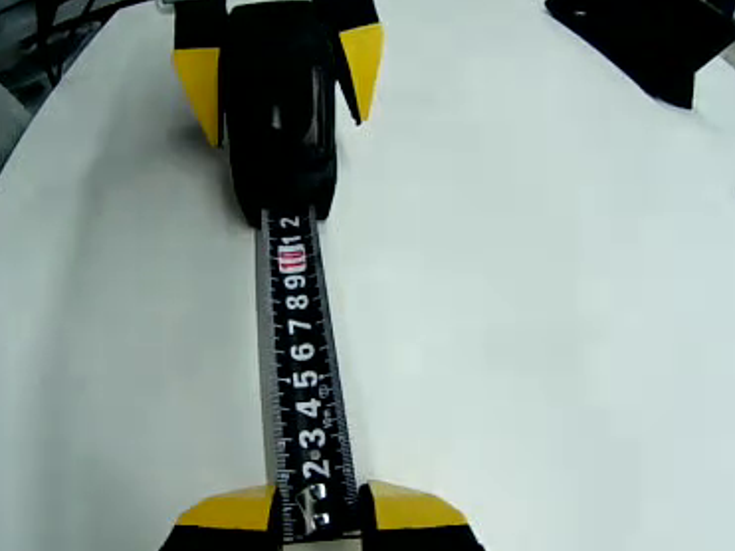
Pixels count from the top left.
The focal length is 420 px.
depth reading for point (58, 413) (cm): 12.3
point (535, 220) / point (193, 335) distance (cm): 16.7
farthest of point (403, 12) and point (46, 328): point (403, 12)
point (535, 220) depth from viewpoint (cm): 20.0
